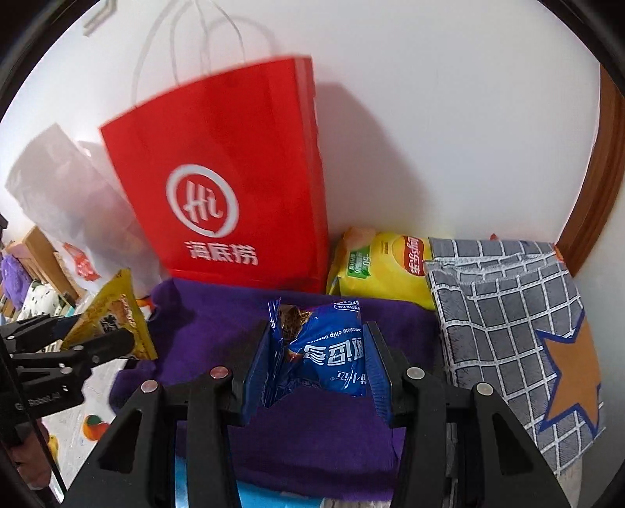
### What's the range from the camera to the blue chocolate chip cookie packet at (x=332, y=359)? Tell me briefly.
100mm.

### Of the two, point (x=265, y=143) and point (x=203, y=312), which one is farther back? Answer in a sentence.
Point (x=203, y=312) is the farther one.

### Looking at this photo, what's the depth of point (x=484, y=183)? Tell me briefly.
Close to 261mm.

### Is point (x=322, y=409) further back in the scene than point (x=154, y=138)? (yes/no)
yes

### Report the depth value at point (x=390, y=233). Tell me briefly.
318mm, roughly.

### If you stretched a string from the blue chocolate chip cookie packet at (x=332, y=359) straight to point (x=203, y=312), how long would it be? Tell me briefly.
Best guess: 254mm.

